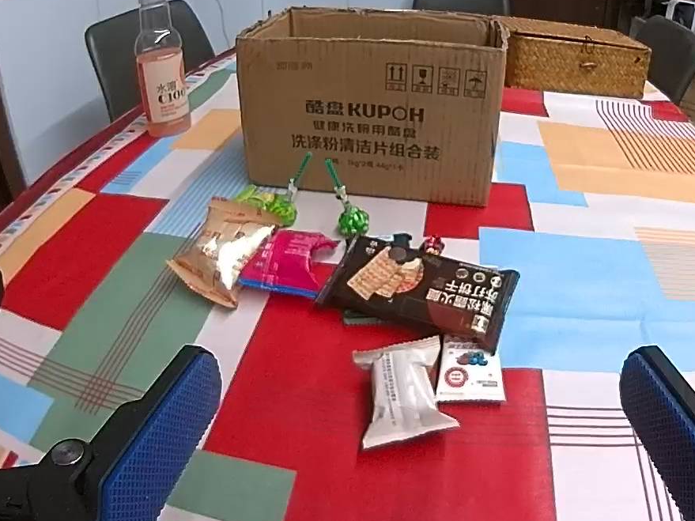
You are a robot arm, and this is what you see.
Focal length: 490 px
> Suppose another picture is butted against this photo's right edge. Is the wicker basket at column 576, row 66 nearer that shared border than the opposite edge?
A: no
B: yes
B
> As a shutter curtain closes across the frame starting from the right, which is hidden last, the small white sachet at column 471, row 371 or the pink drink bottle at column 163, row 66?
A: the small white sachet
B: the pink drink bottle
B
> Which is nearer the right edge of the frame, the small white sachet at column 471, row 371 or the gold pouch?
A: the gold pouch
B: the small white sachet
B
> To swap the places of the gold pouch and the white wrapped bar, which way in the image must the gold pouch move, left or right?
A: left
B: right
B
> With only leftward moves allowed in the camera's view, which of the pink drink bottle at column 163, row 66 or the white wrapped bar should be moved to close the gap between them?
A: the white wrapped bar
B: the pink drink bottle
A
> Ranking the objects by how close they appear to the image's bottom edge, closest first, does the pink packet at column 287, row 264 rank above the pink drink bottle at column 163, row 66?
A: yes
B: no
A
